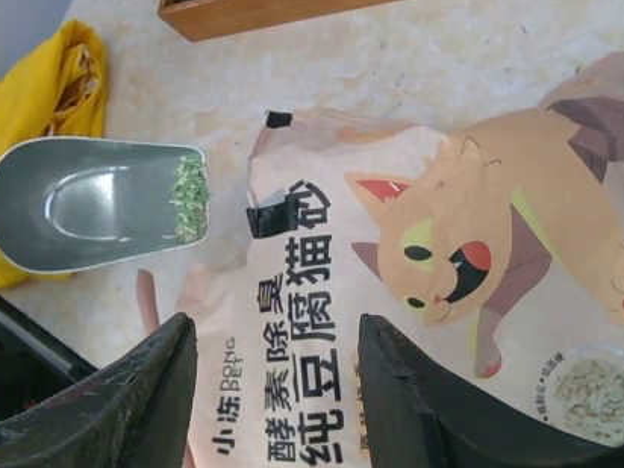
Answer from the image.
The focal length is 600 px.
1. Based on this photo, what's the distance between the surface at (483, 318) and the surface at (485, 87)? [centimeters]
18.6cm
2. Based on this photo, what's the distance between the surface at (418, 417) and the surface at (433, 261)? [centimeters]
21.4cm
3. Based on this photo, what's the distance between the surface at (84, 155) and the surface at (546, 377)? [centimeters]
28.5cm
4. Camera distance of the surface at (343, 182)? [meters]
0.321m
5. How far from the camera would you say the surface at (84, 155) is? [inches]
14.1in
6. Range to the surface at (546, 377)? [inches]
11.0in
